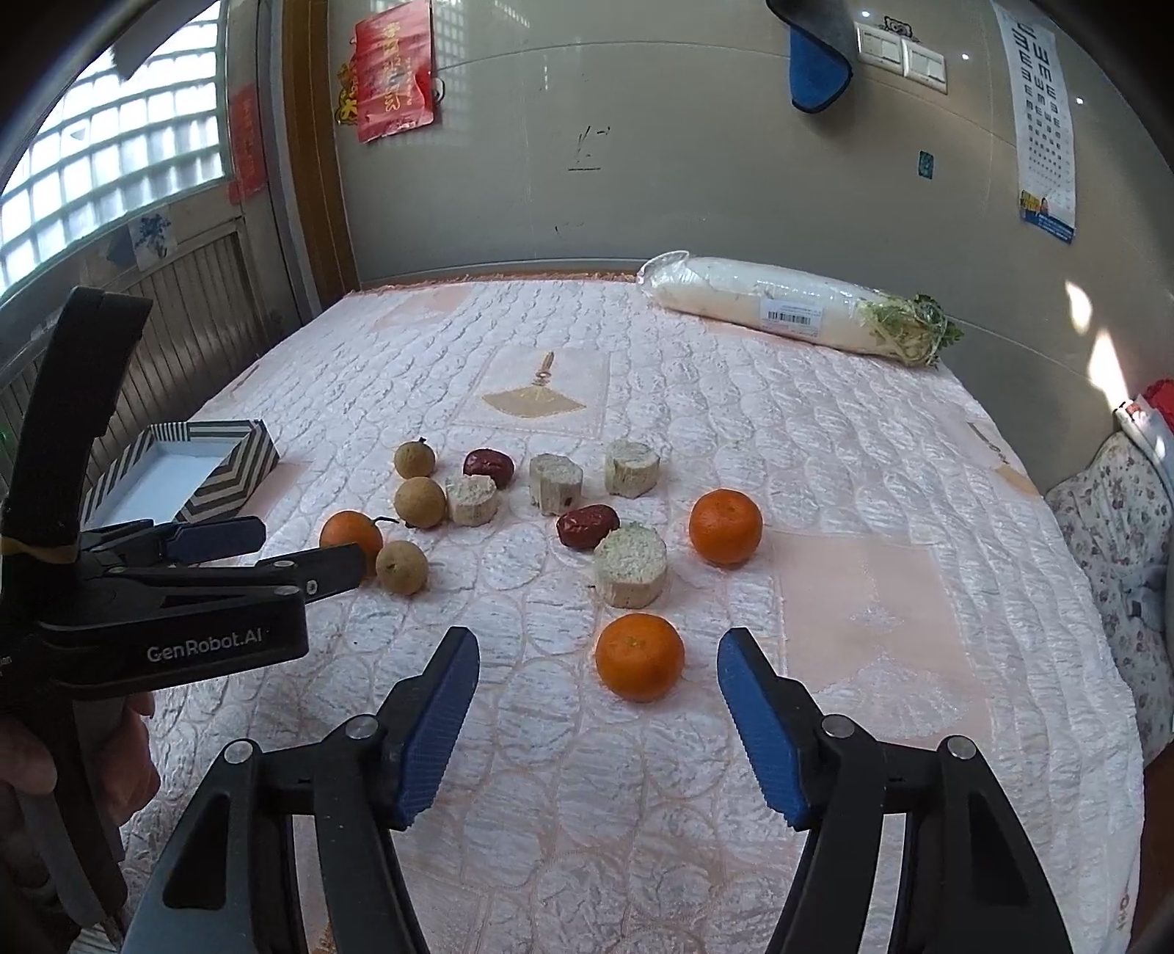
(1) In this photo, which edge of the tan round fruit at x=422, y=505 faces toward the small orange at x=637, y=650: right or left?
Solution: right
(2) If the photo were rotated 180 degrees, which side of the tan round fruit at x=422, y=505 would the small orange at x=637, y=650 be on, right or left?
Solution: left
